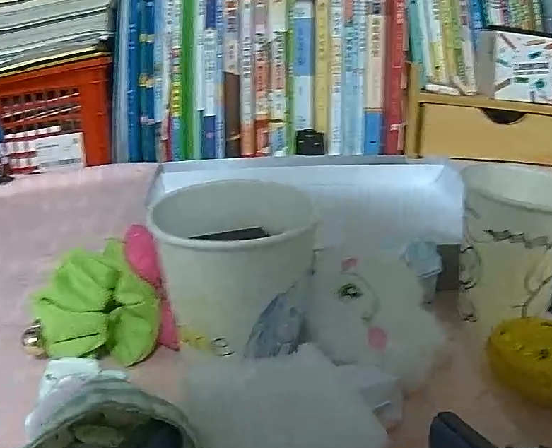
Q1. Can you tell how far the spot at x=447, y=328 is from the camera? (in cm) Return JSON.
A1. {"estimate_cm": 29.3}

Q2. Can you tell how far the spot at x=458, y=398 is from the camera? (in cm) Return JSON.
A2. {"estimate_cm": 23.8}

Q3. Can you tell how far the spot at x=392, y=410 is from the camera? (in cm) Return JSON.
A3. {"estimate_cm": 21.6}

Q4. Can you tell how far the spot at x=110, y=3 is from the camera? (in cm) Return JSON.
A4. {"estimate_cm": 54.2}

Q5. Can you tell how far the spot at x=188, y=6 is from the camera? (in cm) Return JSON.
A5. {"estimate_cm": 59.6}

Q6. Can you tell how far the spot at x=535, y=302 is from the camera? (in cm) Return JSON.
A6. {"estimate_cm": 26.6}

